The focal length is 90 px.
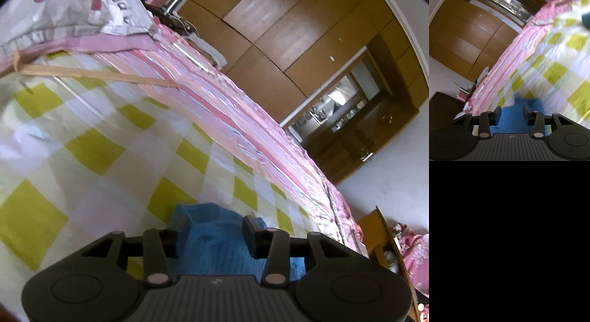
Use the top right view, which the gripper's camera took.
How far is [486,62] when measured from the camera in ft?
7.172

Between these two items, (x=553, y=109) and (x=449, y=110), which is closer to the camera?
(x=553, y=109)

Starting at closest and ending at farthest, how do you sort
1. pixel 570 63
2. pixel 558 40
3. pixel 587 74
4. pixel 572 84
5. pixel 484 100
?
pixel 587 74 → pixel 572 84 → pixel 570 63 → pixel 558 40 → pixel 484 100

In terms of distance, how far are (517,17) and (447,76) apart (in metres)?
3.461

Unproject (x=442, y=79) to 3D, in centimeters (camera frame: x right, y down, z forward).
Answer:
(-148.5, -4.8, 165.9)

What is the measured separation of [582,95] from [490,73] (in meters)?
1.018

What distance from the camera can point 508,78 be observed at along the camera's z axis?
47.5 centimetres

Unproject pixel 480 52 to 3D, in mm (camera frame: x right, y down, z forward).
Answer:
(-688, -669, 2061)

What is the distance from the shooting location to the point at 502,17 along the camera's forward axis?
1976 mm

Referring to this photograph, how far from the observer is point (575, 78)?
154 mm

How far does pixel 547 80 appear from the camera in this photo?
224 mm

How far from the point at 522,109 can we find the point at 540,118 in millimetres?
157

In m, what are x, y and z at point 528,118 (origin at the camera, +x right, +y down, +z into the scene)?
(0.020, 0.041, 0.093)

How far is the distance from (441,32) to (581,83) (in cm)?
272.6

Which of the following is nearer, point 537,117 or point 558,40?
point 537,117

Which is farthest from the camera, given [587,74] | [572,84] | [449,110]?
[449,110]

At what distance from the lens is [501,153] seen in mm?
38

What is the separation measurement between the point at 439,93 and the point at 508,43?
177.7 cm

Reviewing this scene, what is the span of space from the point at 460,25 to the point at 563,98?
2.407 m

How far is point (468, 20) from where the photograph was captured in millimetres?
1675

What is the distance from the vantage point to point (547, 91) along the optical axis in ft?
0.677

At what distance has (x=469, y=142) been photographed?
0.143 ft

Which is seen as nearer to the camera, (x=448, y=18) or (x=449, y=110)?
(x=449, y=110)
